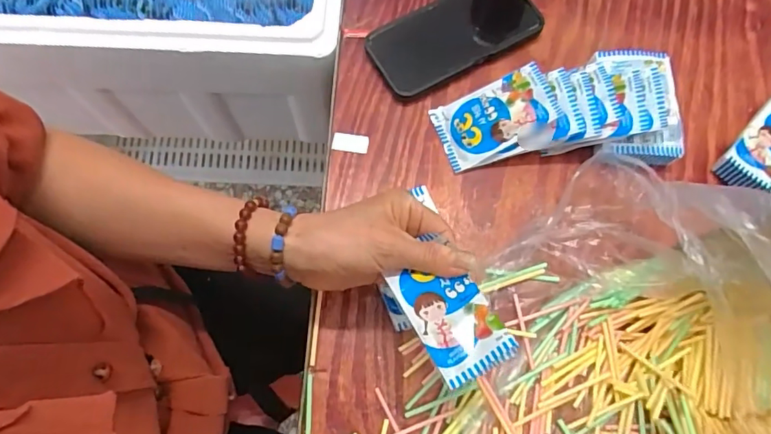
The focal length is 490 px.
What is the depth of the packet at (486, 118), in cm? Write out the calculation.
Opposite edges: (442, 146), (554, 93)
Real span ≈ 11.1 cm
Span in the image = √((554 - 442)² + (146 - 93)²) = 124 px
Depth = focal length × real span / span in the image = 490 × 11.1 / 124 = 43.9 cm
